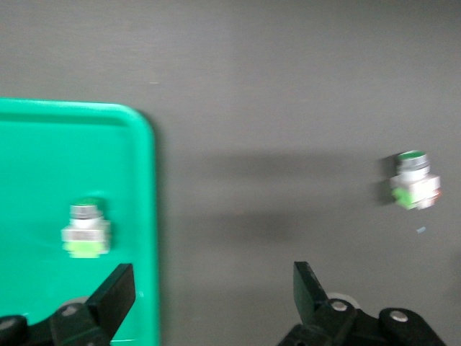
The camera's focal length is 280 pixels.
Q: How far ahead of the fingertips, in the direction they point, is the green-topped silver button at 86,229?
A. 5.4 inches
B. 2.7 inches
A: A. 5.4 inches
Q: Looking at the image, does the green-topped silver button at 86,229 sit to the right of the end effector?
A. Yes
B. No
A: B. No
